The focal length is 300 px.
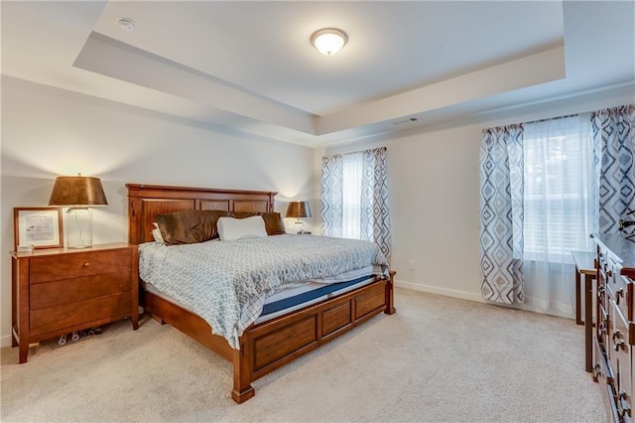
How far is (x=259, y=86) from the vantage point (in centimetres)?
354

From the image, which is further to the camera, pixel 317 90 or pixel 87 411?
pixel 317 90

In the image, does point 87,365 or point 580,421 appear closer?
point 580,421

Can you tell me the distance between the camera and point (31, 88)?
9.07 ft

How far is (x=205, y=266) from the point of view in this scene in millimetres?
2207

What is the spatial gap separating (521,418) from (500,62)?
10.0ft

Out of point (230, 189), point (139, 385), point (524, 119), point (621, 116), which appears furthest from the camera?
point (230, 189)

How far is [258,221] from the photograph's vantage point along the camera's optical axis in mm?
3865

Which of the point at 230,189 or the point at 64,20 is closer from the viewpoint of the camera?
the point at 64,20

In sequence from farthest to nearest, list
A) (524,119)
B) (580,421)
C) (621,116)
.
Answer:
1. (524,119)
2. (621,116)
3. (580,421)

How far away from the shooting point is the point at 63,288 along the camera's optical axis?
251 cm

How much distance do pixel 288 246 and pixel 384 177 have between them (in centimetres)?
226

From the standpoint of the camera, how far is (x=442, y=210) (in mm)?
4113

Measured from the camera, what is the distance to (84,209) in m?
3.04

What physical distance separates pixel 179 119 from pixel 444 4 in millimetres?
3178

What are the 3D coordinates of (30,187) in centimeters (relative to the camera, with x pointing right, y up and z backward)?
(-265, 22, -275)

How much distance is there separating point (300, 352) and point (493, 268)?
8.59 ft

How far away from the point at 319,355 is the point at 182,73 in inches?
122

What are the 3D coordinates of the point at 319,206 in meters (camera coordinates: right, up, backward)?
(0.05, 0.10, -5.61)

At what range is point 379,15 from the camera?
88.7 inches

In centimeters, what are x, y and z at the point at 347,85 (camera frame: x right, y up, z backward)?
(36, 149, -353)

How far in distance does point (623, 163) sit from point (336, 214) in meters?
3.57

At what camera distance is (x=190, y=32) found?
96.3 inches
